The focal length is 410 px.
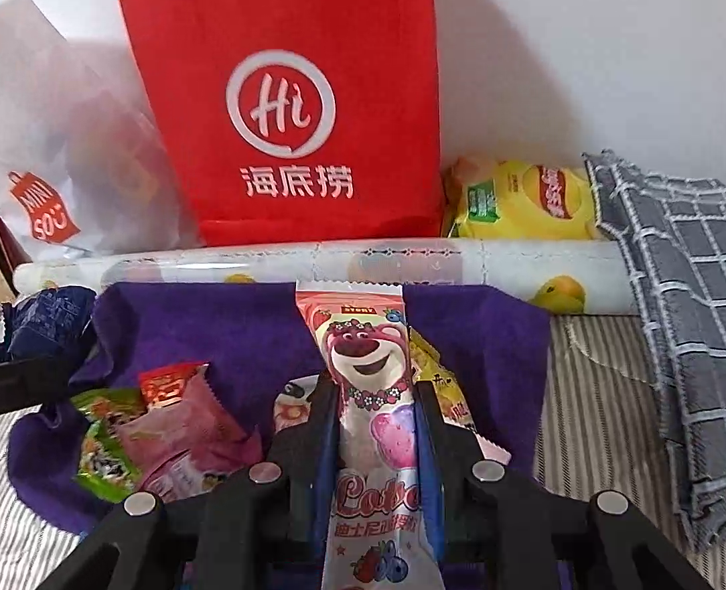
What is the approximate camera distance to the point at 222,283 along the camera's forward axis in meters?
0.32

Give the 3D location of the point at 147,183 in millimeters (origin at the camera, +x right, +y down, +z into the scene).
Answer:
(-210, -107, 350)

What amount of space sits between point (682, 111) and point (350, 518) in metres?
0.46

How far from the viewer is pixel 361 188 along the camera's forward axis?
0.30m

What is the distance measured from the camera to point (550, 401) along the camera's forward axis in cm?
25.1

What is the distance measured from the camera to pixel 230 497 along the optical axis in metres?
0.07

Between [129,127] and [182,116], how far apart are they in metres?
0.10

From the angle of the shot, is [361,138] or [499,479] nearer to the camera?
[499,479]

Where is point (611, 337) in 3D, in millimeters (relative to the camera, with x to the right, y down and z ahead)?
(194, 34, 279)

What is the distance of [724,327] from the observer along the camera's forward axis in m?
0.21

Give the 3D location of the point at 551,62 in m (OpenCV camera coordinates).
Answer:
(0.170, -0.211, 0.303)

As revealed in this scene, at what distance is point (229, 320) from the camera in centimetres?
32.0

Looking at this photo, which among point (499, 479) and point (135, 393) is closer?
point (499, 479)

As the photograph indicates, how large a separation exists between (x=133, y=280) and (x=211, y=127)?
0.15m

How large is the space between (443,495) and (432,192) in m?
0.26

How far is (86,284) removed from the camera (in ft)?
1.13

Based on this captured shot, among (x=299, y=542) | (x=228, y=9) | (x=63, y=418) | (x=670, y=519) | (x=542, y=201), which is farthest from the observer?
(x=542, y=201)

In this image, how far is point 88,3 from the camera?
28.7 centimetres

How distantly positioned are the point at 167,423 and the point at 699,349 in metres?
0.32

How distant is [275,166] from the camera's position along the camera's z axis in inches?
12.02

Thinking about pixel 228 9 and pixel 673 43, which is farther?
pixel 673 43

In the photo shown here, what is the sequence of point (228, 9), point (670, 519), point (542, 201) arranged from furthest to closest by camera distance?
point (542, 201) → point (228, 9) → point (670, 519)

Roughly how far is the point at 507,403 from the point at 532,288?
96 mm
